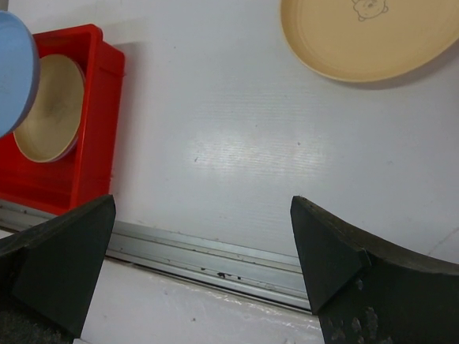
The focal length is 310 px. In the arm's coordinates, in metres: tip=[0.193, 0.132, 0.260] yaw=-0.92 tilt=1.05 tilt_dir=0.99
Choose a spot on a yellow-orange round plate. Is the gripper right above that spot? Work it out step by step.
Yellow-orange round plate: pixel (364, 31)
Spot straight below the gripper: (313, 196)
Error right in the picture ≈ 0.060 m
Error up in the picture ≈ 0.184 m
Picture right, in the arm's axes = (cos(yaw), sin(yaw)) = (cos(-0.92), sin(-0.92)) = (0.606, -0.796)
Picture up, in the arm's axes = (-sin(yaw), cos(yaw)) = (0.796, 0.606)
Move = error right × picture right + error up × picture up = 0.060 × (0.606, -0.796) + 0.184 × (0.796, 0.606) = (0.183, 0.064) m
New position = tip + move = (0.193, 0.132) + (0.183, 0.064) = (0.376, 0.196) m
Length of the move = √(0.183² + 0.064²) = 0.194 m
Lined up (within 0.02 m)? 0.194 ≥ 0.02, so no
